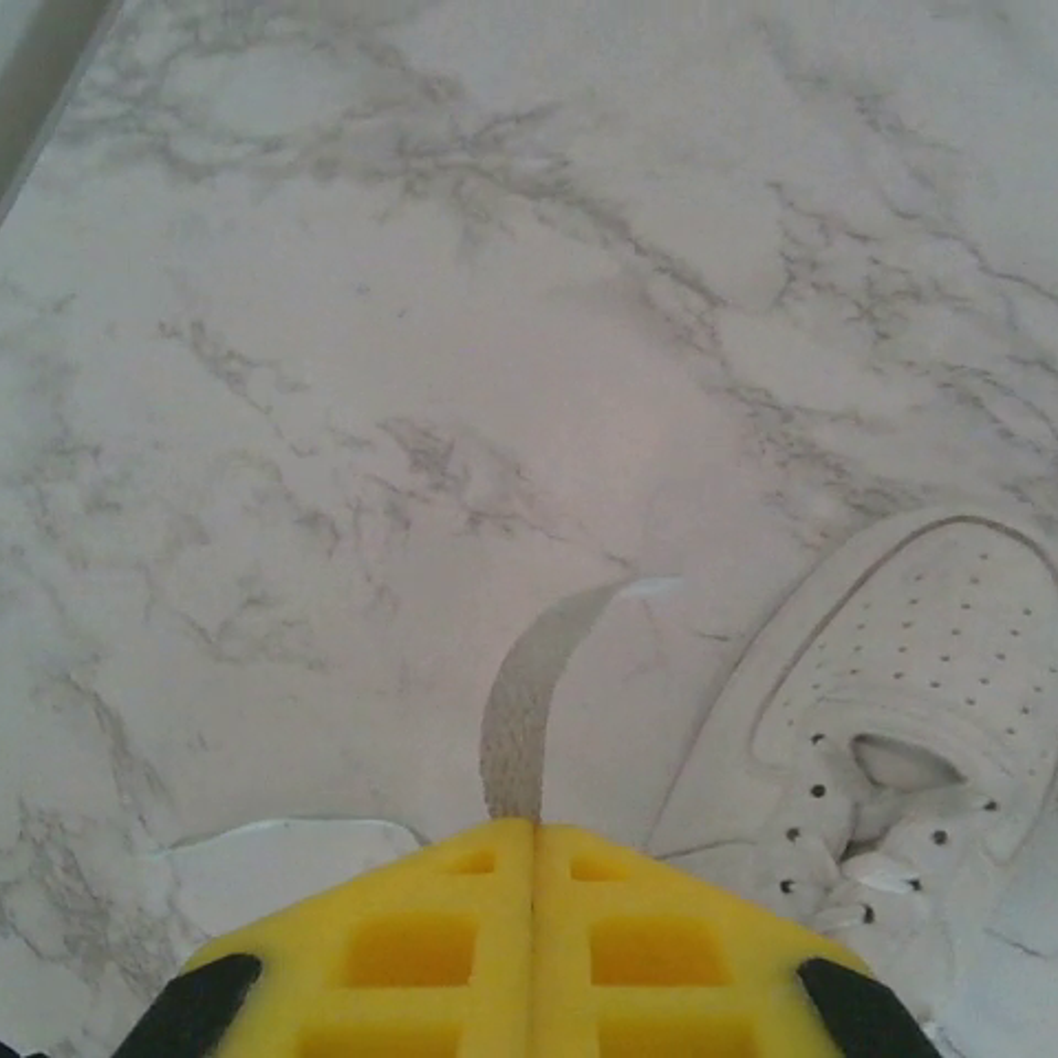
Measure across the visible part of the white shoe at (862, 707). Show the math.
Real size ≈ 8.8 cm
Opposite edges: (754, 643), (1038, 812)
Apparent size = √((1038 − 754)² + (812 − 643)²) = 330 px
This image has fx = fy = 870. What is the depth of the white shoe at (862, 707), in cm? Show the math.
Distance from the camera = focal length × real size / apparent size = 870 × 8.8 / 330 = 23.2 cm
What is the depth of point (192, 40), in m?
0.47
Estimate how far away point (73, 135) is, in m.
0.48
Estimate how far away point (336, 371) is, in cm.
38.5
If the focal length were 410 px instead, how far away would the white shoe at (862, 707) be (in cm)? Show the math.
Distance from the camera = focal length × real size / apparent size = 410 × 8.8 / 330 = 10.9 cm
